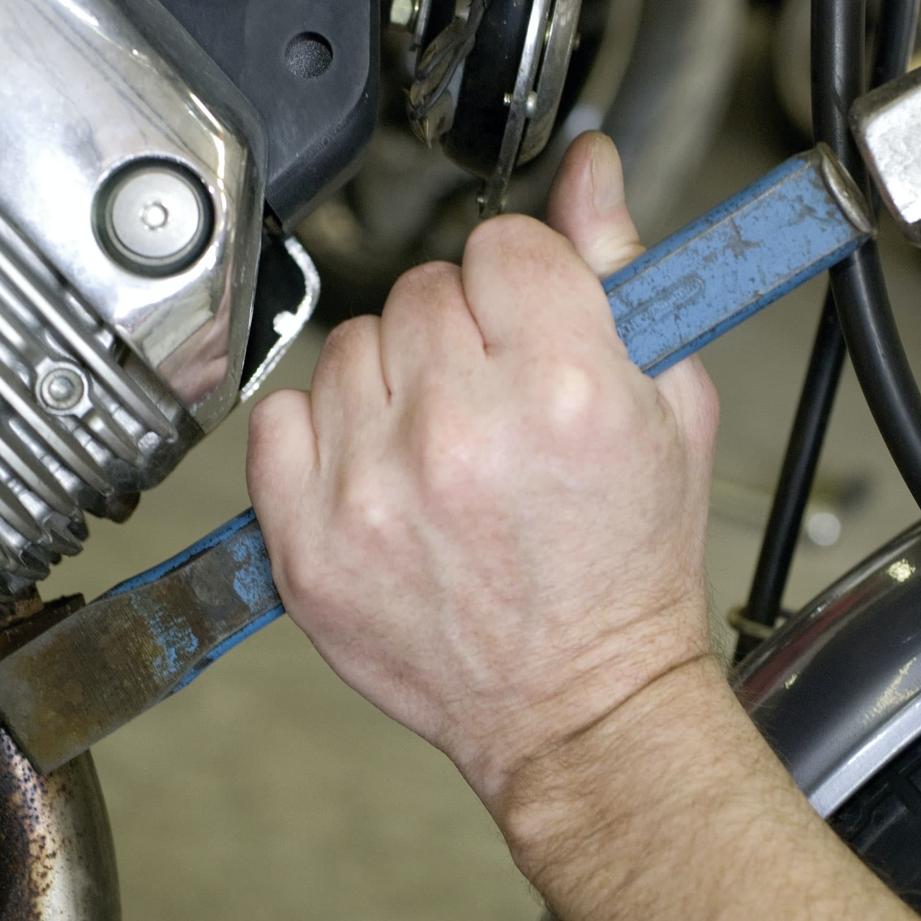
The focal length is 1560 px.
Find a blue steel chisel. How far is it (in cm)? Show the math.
Position in the image: (235, 554)
Opposite edges: (8, 727), (850, 188)
Apparent size = sqrt((850 - 8)**2 + (727 - 188)**2) = 1000 px
Actual size ~ 23.5 cm
Depth = focal length * actual size / apparent size = 1560 * 23.5 / 1000 = 36.7 cm
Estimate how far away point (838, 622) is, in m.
0.408
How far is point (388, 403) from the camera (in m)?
0.347
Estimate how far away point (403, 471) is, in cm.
34.0
